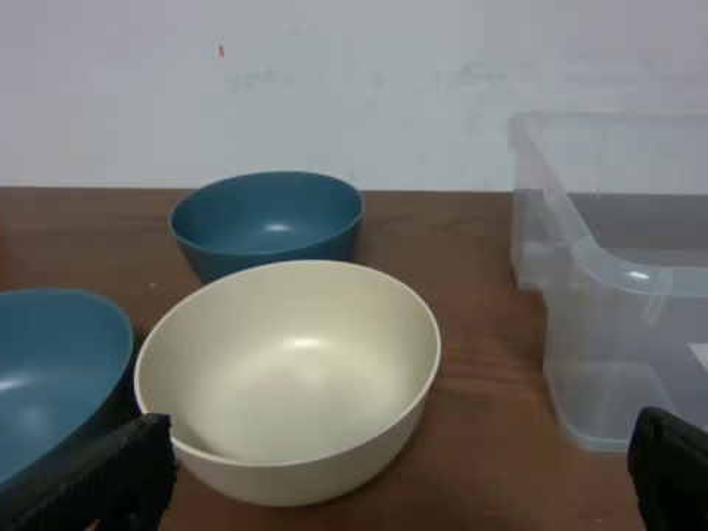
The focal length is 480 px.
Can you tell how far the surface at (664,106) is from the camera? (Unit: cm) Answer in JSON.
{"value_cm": 51.0}
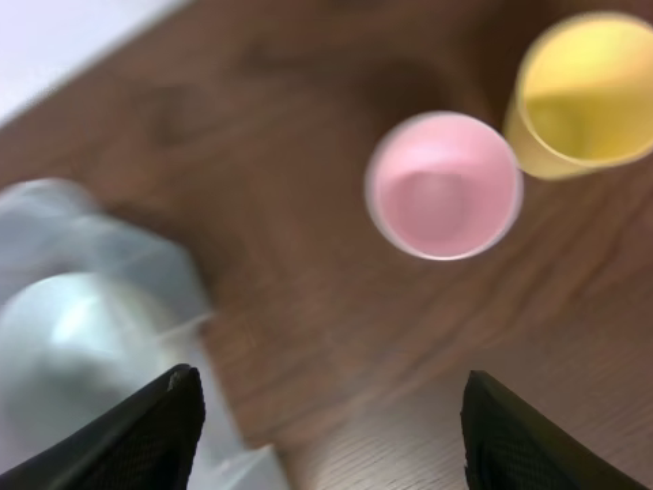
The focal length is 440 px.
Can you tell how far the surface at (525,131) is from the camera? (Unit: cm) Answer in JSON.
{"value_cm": 23.4}
